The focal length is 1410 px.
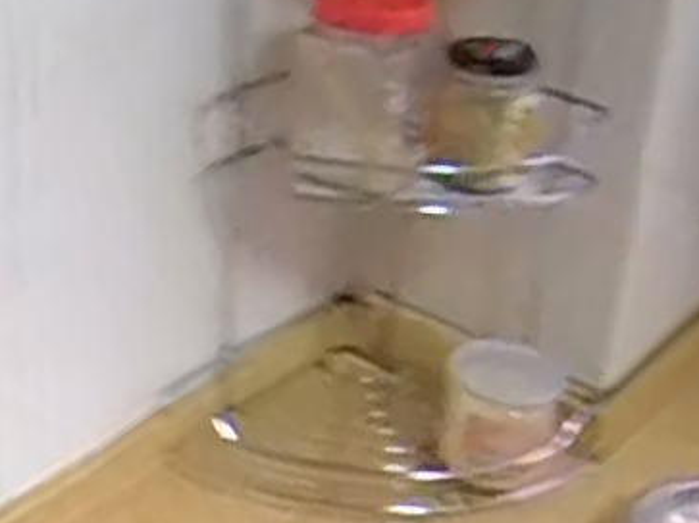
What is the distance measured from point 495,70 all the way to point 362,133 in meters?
0.107

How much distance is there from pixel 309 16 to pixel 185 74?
0.110 metres

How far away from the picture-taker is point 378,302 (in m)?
1.333

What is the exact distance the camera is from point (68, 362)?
1.058 m

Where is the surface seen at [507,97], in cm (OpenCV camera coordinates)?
(11.2, -11.8, 101.5)

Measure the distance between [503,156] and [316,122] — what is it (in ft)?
0.457

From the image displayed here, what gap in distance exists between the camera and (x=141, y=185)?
109.3 centimetres

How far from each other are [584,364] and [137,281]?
15.59 inches

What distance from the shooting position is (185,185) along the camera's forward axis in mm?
1107

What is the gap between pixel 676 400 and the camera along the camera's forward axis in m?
1.241

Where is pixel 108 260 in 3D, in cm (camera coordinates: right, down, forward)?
(-18.7, -0.1, 108.4)

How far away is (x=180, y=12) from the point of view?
1048 mm

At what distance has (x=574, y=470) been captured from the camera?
1.211m

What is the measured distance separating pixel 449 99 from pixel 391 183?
0.078 metres

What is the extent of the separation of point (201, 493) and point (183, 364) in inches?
4.17

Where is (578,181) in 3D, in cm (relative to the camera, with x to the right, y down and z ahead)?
(18.2, -6.5, 115.3)

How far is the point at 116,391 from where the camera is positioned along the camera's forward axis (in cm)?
111.1

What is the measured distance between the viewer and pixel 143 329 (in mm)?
1122
